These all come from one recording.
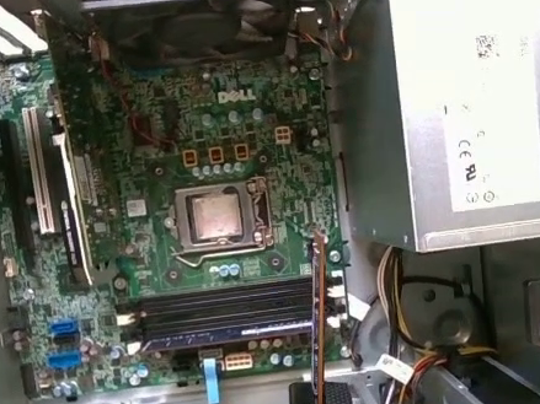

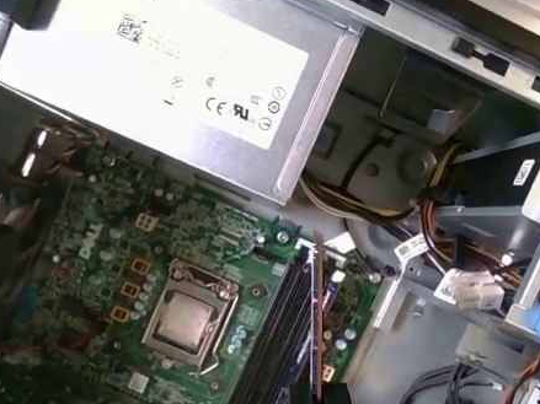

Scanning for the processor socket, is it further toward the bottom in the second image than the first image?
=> yes
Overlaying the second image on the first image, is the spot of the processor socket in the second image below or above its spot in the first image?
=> below
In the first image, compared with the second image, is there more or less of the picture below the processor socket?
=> more
